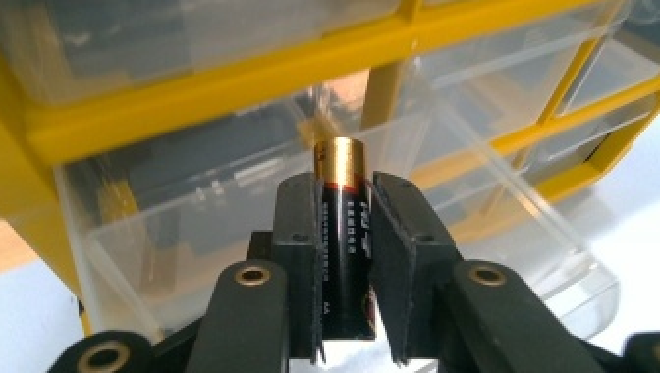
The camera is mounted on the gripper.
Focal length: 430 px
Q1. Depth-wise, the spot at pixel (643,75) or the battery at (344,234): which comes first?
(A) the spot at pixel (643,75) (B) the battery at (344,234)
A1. B

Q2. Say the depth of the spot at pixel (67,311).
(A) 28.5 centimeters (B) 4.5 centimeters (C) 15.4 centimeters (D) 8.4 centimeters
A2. A

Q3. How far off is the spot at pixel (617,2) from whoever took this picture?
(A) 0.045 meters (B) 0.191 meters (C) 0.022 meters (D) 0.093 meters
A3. B

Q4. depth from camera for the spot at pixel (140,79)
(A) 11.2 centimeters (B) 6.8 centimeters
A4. A

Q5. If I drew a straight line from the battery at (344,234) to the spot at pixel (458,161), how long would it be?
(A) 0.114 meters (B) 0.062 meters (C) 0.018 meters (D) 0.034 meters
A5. B

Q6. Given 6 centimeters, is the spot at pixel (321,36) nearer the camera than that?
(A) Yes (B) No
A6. B

